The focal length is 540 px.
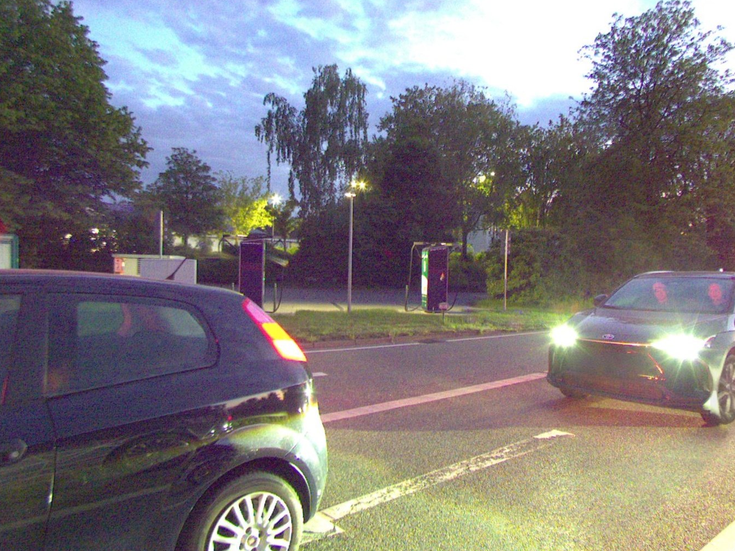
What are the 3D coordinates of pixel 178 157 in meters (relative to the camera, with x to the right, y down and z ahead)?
(-16.05, -9.63, 46.19)

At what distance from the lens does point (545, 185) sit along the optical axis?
5378 centimetres

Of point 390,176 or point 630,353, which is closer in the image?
point 630,353

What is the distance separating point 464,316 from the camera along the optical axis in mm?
17275

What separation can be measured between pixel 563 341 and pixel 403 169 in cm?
3086

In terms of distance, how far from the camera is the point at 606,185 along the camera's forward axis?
106 feet

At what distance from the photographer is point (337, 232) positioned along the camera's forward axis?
119 feet

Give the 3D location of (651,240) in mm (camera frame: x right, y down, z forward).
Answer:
(15406, -1806, 29770)

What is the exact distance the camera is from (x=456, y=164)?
38.7 meters

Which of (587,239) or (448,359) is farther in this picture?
(587,239)

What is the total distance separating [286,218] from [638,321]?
5204 centimetres

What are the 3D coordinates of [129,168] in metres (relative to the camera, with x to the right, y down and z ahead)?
(-9.15, -3.95, 20.85)

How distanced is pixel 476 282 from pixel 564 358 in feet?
113

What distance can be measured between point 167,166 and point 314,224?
61.6 ft

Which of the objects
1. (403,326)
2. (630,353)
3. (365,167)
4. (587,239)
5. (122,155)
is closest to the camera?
(630,353)

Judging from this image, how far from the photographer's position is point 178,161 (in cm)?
4569

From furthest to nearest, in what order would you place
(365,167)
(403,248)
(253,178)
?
(253,178), (403,248), (365,167)

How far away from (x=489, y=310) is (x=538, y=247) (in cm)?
688

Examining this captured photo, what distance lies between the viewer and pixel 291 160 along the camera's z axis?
35700 millimetres

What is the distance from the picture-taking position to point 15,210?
58.5 feet

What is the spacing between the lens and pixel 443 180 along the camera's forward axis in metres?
37.3

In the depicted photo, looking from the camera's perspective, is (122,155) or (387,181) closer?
(122,155)

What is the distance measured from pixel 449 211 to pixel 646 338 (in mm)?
31794
